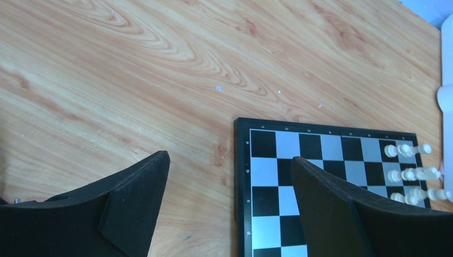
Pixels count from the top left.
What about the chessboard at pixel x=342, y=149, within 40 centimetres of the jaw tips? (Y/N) Y
